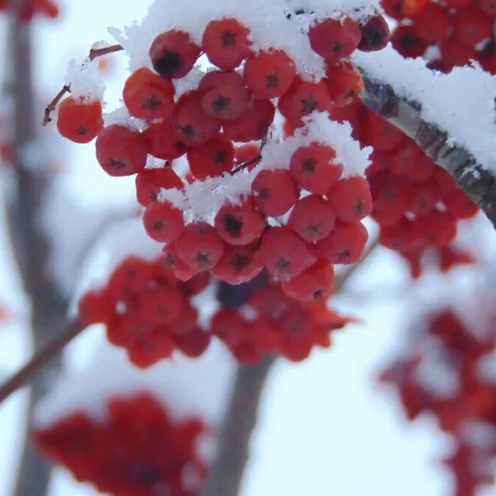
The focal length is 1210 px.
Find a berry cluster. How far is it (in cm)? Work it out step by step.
Position in the image: (224, 128)
Endpoints: (134, 73), (363, 247)
Apparent size = √((363 - 134)² + (247 - 73)²) = 288 px
Physical size ≈ 5.1 cm
Depth = focal length × physical size / apparent size = 1210 × 5.1 / 288 = 21.4 cm
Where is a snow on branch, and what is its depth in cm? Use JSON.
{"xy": [445, 117], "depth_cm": 22.0}
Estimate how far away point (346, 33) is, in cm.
20.6
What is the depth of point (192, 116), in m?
0.21
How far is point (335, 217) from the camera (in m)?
0.22
